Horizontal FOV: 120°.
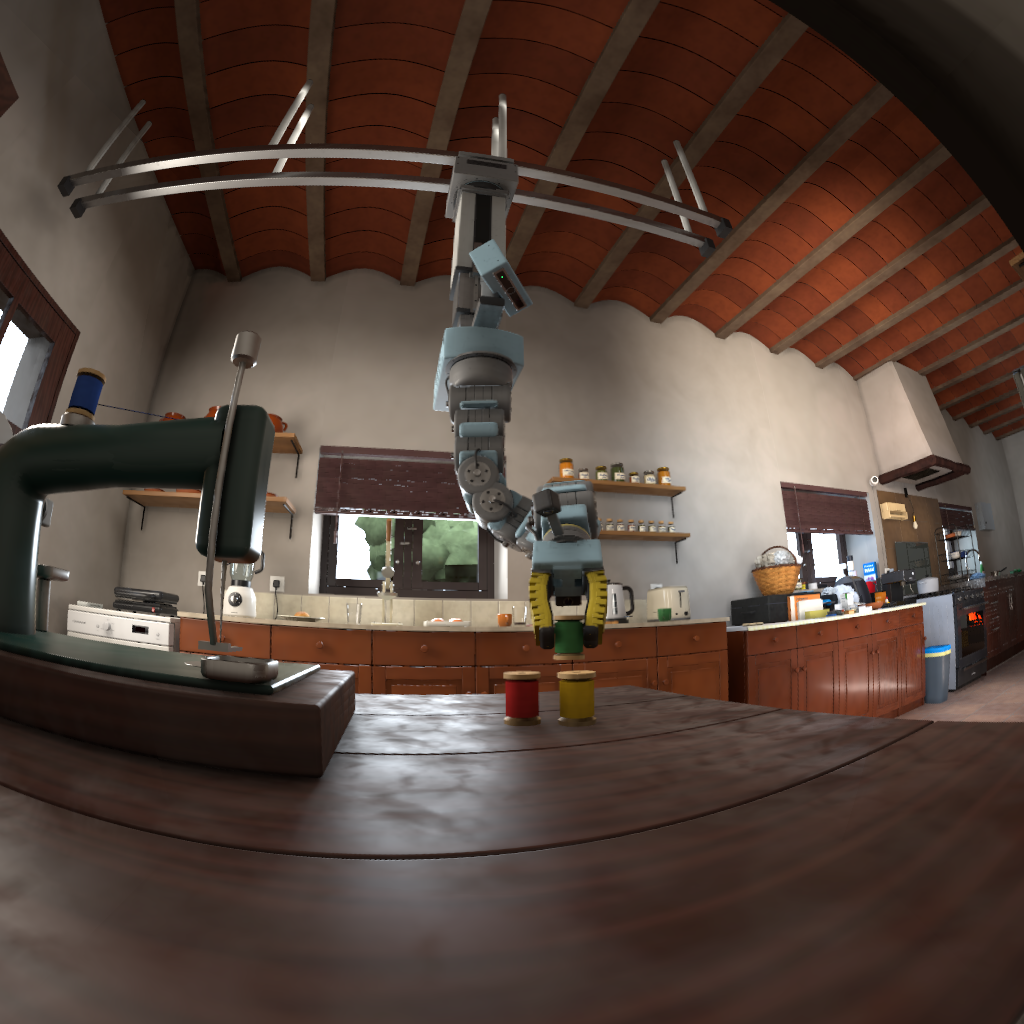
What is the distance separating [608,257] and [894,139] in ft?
6.616

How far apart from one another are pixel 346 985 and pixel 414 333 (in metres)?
3.207

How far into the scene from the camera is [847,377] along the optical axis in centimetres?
399.6

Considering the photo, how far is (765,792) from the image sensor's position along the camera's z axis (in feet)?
0.559

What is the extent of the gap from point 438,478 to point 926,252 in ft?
12.814

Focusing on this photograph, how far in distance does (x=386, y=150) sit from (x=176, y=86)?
141.8 centimetres

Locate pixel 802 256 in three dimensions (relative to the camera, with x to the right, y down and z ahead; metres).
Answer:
(1.971, -1.734, 2.587)

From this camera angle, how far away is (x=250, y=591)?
6.859 feet

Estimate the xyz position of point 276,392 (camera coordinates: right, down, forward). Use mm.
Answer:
(-1422, -722, 2655)

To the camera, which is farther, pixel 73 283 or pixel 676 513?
pixel 676 513

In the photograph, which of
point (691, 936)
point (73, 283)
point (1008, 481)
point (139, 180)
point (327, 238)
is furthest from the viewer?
point (1008, 481)

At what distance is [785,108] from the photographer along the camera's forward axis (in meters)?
1.607

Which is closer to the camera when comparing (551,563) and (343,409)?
(551,563)

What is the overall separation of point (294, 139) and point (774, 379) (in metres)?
3.857

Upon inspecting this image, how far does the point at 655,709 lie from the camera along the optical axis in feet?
1.376

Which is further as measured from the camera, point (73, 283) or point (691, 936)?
point (73, 283)

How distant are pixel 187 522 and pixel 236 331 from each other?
1.277 meters

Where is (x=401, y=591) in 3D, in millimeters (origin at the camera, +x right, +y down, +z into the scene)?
(-680, 489, 2924)

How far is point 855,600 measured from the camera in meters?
2.886

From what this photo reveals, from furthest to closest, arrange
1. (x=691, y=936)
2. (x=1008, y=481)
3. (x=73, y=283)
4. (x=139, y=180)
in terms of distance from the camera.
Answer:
1. (x=1008, y=481)
2. (x=139, y=180)
3. (x=73, y=283)
4. (x=691, y=936)

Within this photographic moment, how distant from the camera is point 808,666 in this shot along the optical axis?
7.863 ft

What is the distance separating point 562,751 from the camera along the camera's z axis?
286 millimetres

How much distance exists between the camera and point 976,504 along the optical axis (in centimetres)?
429.1
